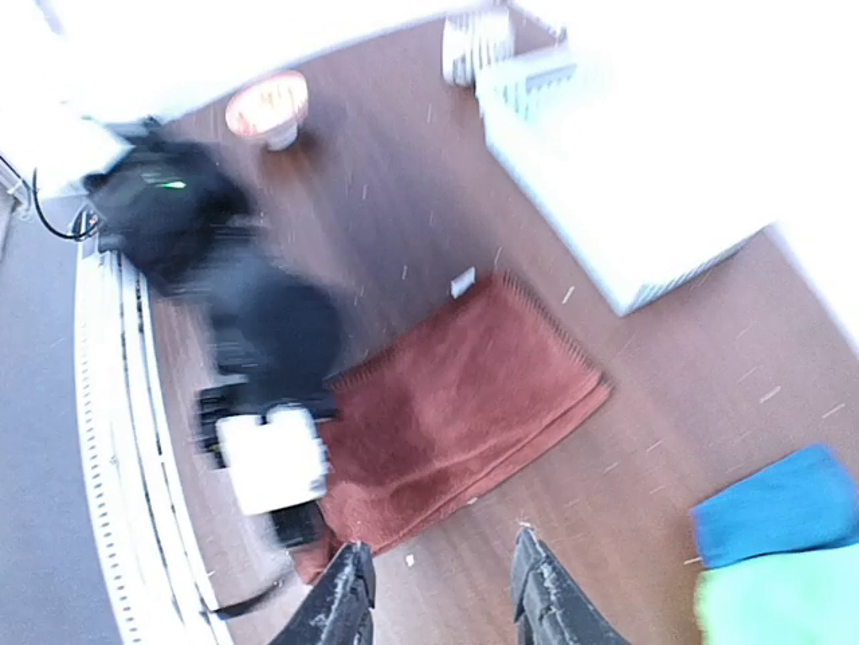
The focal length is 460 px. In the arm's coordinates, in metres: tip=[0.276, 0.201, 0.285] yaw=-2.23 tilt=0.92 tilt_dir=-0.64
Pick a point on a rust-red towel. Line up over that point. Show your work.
Rust-red towel: pixel (487, 383)
Spot straight below the gripper: (457, 554)
Error right in the image ≈ 0.031 m
Error up in the image ≈ 0.145 m
Image right, in the arm's axes = (cos(yaw), sin(yaw)) = (cos(-2.23), sin(-2.23)) = (-0.612, -0.790)
Image up, in the arm's axes = (-sin(yaw), cos(yaw)) = (0.790, -0.612)
Move = error right × image right + error up × image up = 0.031 × (-0.612, -0.790) + 0.145 × (0.790, -0.612) = (0.096, -0.113) m
New position = tip + move = (0.276, 0.201) + (0.096, -0.113) = (0.372, 0.088) m
Distance to move = √(0.096² + (-0.113)²) = 0.148 m
Lined up already (within 0.02 m)? 0.148 ≥ 0.02, so no
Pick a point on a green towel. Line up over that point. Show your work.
Green towel: pixel (788, 598)
Spot straight below the gripper: (457, 554)
Error right in the image ≈ 0.248 m
Error up in the image ≈ -0.074 m
Image right, in the arm's axes = (cos(yaw), sin(yaw)) = (cos(-2.23), sin(-2.23)) = (-0.612, -0.790)
Image up, in the arm's axes = (-sin(yaw), cos(yaw)) = (0.790, -0.612)
Move = error right × image right + error up × image up = 0.248 × (-0.612, -0.790) + (-0.074) × (0.790, -0.612) = (-0.210, -0.151) m
New position = tip + move = (0.276, 0.201) + (-0.210, -0.151) = (0.066, 0.050) m
Distance to move = √((-0.210)² + (-0.151)²) = 0.259 m
Lined up already (within 0.02 m)? 0.259 ≥ 0.02, so no
